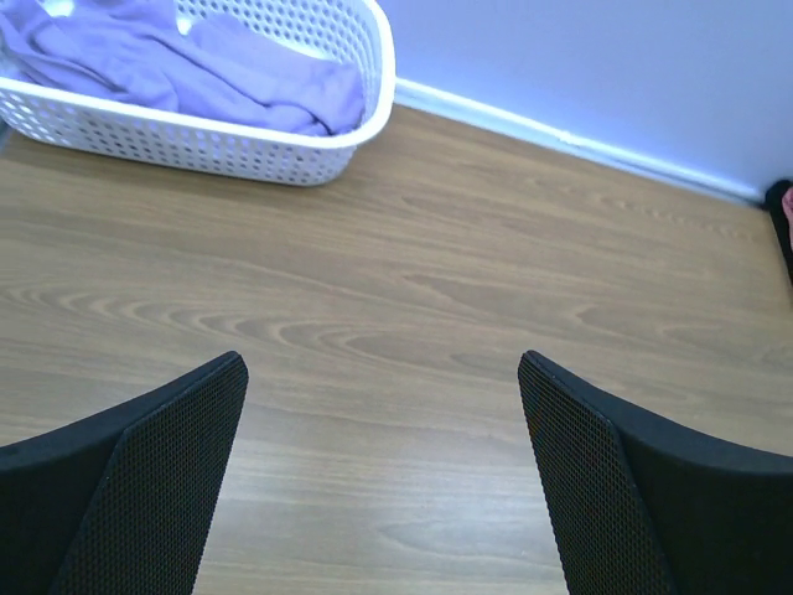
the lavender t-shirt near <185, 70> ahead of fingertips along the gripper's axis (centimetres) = 37.9
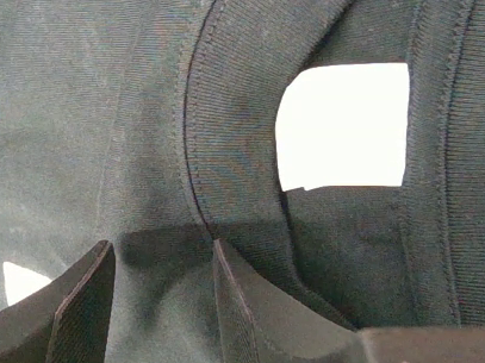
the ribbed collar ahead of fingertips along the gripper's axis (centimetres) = 2.0
